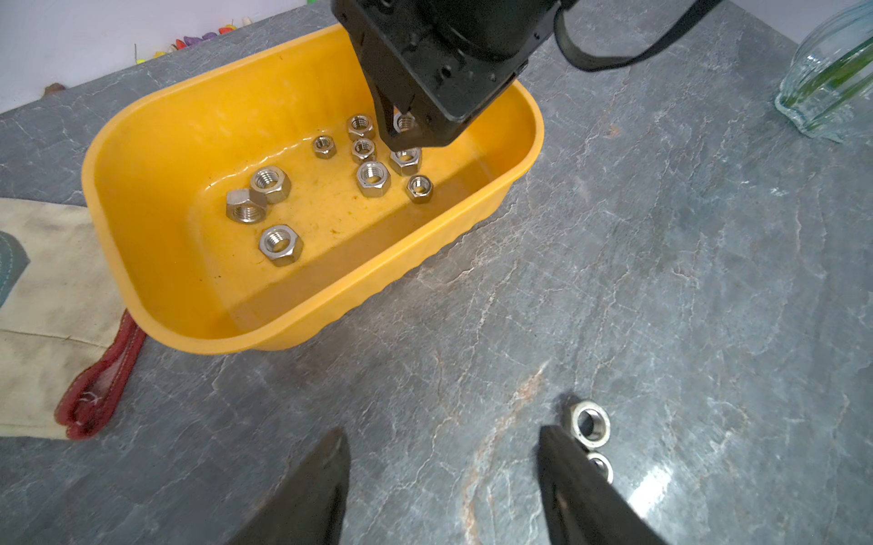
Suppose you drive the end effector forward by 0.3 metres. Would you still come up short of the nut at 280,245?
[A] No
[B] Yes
[A] No
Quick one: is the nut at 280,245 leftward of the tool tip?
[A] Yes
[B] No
[A] Yes
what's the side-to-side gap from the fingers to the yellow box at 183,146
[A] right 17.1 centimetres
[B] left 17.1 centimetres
[B] left 17.1 centimetres
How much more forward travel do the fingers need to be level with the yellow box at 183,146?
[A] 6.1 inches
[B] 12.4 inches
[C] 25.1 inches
[A] 6.1 inches
